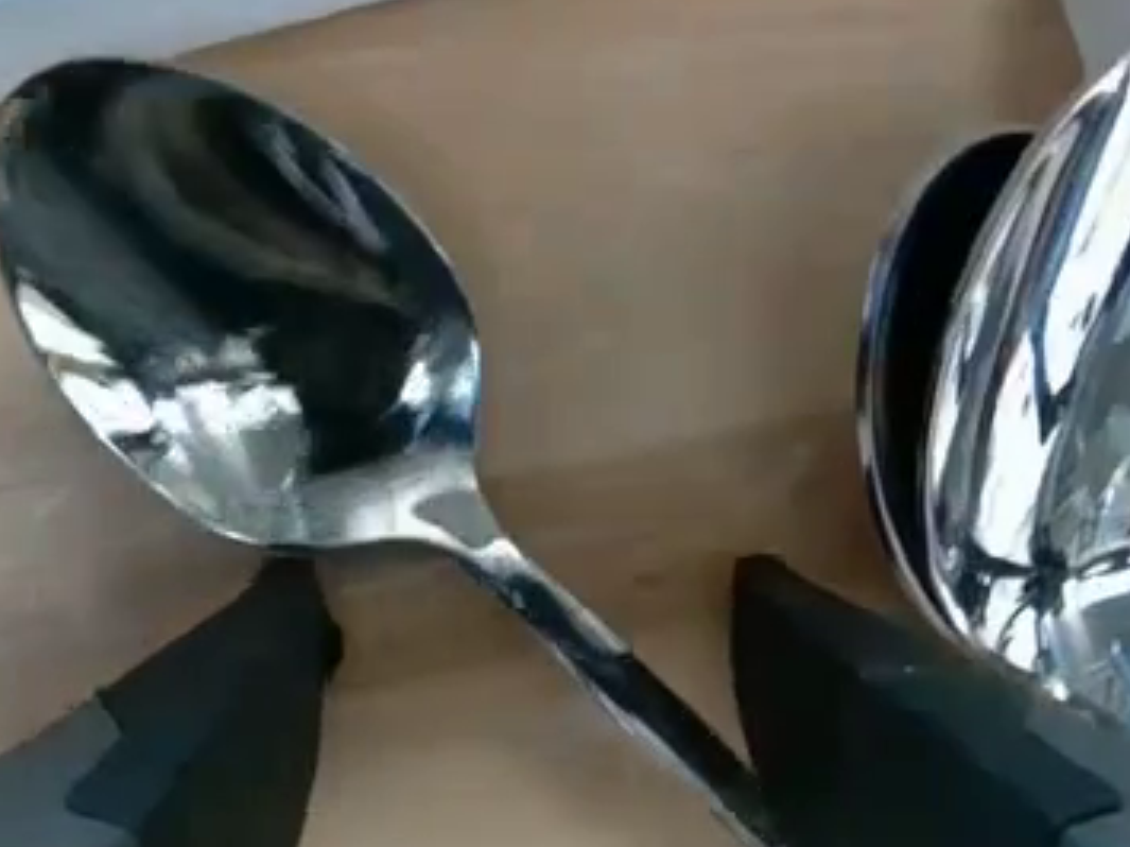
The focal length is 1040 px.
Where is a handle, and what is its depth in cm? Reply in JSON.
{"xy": [615, 676], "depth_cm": 9.5}
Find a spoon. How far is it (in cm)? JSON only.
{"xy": [243, 310], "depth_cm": 9.3}
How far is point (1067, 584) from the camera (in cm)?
8.6
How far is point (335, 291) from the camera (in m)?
0.094
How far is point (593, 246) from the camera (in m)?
0.106
